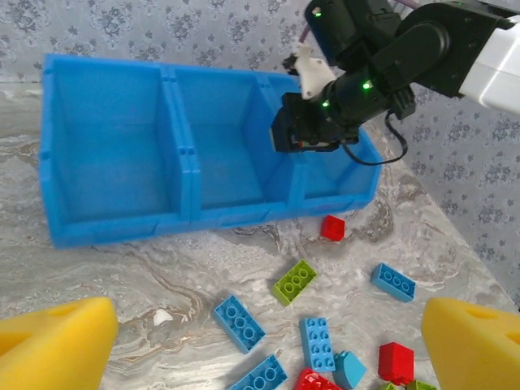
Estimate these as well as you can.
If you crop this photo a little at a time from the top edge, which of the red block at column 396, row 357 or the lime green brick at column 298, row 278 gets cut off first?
the lime green brick
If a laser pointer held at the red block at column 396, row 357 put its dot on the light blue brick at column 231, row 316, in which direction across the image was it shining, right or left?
left
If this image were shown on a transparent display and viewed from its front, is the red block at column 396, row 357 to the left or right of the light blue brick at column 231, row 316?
right
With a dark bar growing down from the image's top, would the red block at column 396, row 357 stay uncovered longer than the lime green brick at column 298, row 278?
yes
